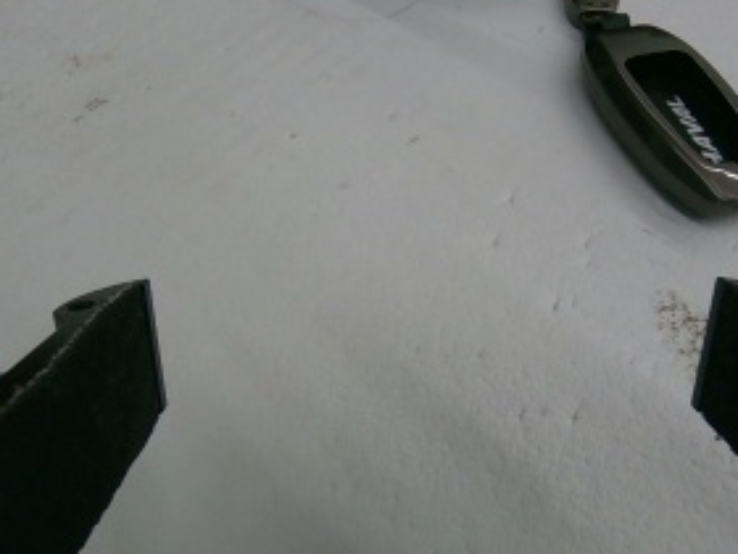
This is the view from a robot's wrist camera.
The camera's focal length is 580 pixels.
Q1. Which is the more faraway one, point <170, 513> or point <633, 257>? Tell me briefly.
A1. Point <633, 257>, by depth.

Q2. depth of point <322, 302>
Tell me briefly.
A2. I'd estimate 17 centimeters.

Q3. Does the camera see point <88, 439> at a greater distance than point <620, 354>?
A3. no

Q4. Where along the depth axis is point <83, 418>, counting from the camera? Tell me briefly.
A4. Somewhere near 7 centimeters.

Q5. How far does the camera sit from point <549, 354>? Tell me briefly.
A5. Somewhere near 16 centimeters.

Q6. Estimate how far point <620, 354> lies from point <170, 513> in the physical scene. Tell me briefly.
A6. Looks like 12 centimeters.

